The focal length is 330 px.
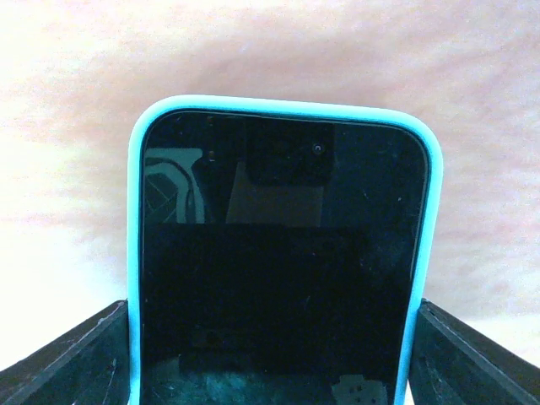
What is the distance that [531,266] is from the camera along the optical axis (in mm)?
109

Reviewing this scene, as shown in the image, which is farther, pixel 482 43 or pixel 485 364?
pixel 482 43

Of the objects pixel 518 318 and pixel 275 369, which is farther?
pixel 518 318

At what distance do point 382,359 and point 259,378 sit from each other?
0.106 ft

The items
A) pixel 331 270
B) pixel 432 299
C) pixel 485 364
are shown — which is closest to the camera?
pixel 485 364

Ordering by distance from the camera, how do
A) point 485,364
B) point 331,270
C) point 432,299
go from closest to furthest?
point 485,364
point 331,270
point 432,299

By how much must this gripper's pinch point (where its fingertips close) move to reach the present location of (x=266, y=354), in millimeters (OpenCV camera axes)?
(-1, 6, -11)

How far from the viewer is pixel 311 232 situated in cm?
8.1

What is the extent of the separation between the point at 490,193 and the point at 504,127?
2.1 centimetres

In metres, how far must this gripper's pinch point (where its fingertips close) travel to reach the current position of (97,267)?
0.053

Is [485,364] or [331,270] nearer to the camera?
[485,364]

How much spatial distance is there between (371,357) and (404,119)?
0.061 m

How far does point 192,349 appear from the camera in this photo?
0.274ft

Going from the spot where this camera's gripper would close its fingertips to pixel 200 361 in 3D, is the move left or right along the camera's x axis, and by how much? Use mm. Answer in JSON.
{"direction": "left", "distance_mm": 18}

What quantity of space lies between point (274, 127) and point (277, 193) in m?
0.015

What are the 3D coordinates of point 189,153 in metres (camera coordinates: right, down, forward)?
(-0.018, -0.011, 0.077)

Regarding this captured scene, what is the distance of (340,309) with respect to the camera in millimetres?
84

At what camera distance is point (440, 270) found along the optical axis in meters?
0.107

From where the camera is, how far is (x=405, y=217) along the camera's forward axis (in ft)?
0.267

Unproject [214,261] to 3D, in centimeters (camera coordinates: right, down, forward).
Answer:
(-1.3, 1.5, 8.1)

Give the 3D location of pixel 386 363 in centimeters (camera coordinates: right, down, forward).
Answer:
(3.1, 4.2, 8.5)

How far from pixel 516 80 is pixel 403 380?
9.4 cm

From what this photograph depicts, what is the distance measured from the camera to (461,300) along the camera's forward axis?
10.9 centimetres

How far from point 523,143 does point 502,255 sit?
0.037 meters

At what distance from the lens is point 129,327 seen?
8.3cm

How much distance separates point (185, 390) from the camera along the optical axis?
0.085 meters
